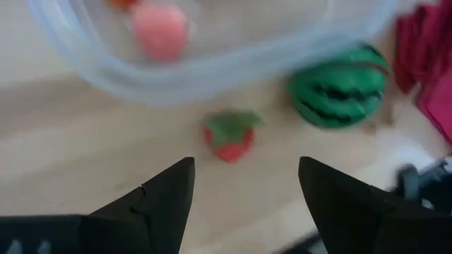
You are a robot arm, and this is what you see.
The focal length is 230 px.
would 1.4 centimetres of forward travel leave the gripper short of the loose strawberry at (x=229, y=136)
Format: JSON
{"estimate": true}
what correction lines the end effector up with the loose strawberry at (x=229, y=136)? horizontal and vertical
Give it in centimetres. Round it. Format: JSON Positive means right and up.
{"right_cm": -1, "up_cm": 0}
